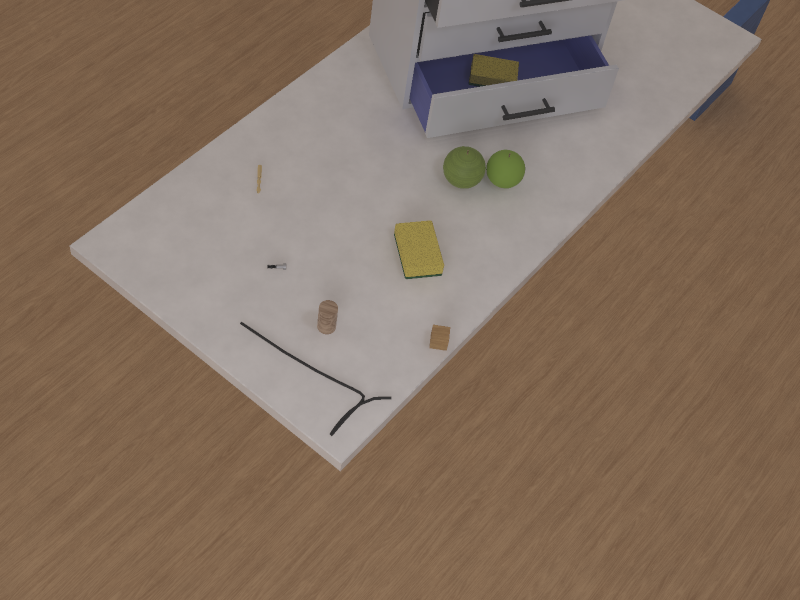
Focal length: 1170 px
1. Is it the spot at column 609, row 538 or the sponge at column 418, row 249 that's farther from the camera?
the spot at column 609, row 538
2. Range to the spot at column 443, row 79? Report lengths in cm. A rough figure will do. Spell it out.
two hundred forty-six centimetres
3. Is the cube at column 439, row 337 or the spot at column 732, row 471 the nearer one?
the cube at column 439, row 337
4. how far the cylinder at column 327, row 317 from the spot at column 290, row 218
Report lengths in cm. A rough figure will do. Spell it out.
twenty-eight centimetres
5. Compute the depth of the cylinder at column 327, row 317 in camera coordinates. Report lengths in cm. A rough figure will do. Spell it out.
two hundred three centimetres
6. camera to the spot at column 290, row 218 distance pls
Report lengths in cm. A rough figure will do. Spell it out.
two hundred twenty-two centimetres
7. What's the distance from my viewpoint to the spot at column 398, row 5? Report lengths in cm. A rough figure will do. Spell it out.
two hundred thirty-one centimetres
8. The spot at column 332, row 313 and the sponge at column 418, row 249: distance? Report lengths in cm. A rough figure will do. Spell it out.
twenty-three centimetres
